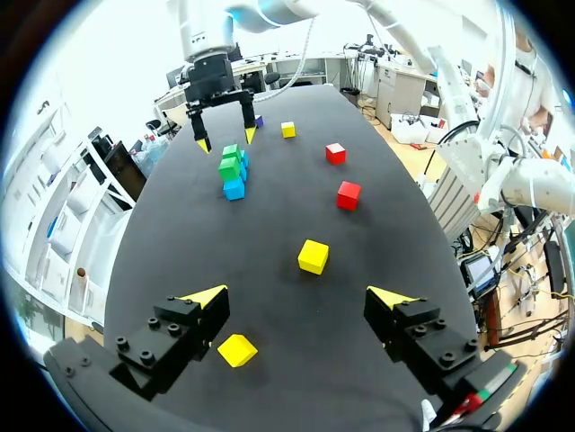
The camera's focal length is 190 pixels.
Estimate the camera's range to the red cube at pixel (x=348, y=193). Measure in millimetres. Approximately 280 mm.
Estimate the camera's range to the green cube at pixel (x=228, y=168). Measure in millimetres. Approximately 305 mm.
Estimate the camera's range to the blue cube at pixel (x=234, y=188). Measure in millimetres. Approximately 318 mm.
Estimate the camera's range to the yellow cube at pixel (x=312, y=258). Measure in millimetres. Approximately 227 mm.
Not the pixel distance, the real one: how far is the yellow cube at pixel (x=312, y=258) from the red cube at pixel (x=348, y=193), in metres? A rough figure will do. Approximately 0.12 m.
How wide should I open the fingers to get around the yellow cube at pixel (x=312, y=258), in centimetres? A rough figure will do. Approximately 3 cm.
